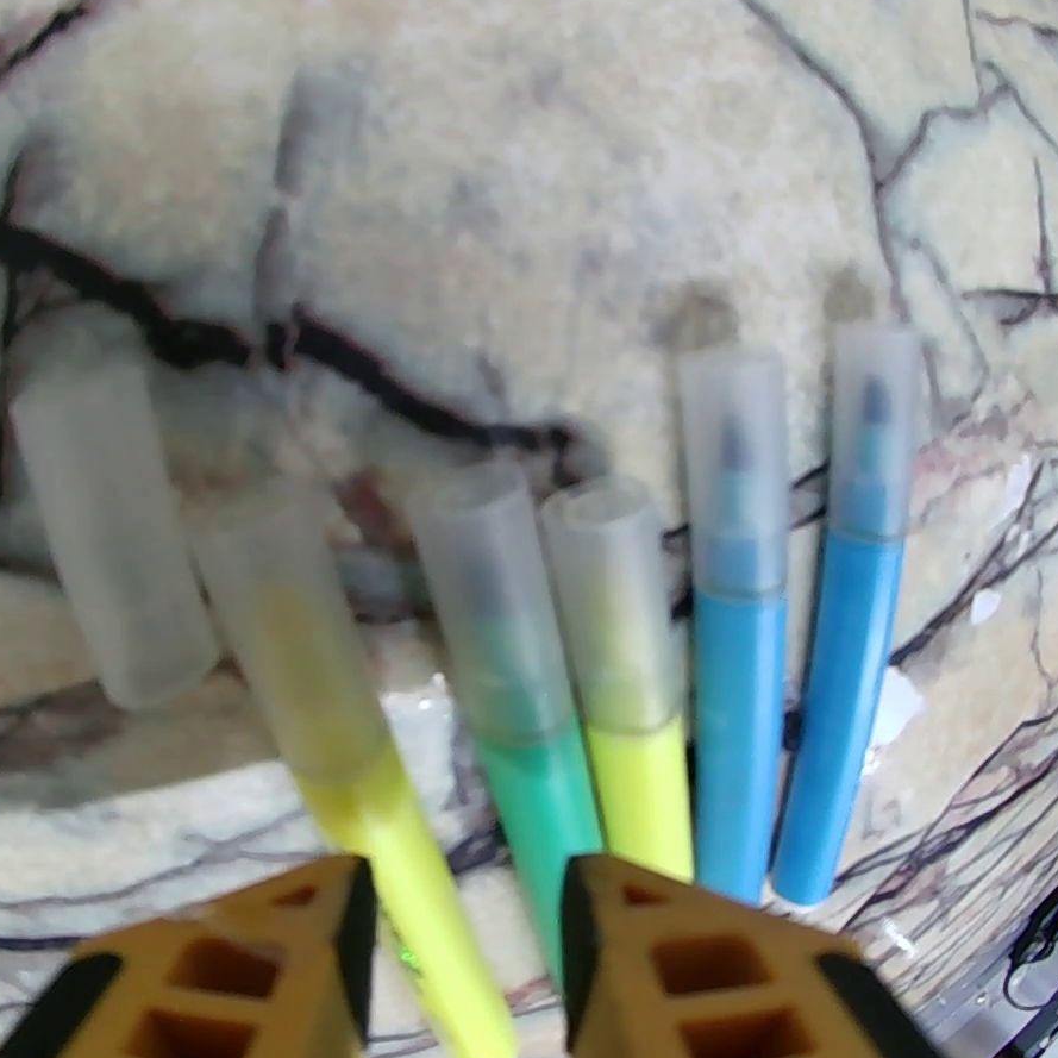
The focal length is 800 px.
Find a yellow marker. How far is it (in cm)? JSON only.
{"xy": [399, 849], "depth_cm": 10.2}
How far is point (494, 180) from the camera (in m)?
0.09
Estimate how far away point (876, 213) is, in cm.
11.6
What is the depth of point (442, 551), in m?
0.10
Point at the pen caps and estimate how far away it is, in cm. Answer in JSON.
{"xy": [732, 468], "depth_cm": 10.9}
